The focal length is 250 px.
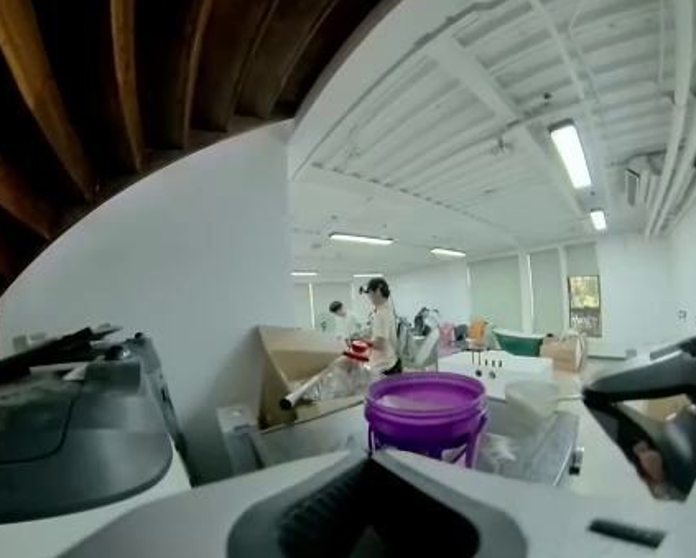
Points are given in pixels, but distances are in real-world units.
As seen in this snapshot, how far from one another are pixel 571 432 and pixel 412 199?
10.673 feet

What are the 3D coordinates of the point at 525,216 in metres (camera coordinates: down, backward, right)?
(-1.172, -3.649, 2.949)

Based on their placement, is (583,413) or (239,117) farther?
(583,413)

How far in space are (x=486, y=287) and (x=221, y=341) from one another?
559.8cm

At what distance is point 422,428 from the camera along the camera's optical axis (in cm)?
22.1

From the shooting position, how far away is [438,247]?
5242mm

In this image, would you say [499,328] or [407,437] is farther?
[499,328]

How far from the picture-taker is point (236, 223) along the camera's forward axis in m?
1.429

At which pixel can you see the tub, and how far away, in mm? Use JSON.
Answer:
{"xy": [428, 410], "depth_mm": 227}

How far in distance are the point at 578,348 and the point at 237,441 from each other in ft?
16.064

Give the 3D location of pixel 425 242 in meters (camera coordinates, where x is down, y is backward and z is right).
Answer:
(-0.806, -5.203, 1.632)

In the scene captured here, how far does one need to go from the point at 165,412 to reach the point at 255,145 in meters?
1.568

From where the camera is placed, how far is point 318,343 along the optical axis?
1459 mm

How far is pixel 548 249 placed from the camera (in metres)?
4.387

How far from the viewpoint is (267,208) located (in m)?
1.565

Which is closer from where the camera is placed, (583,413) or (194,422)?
(194,422)

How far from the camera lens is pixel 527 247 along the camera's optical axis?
4721mm

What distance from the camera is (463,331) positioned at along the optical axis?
5424 millimetres
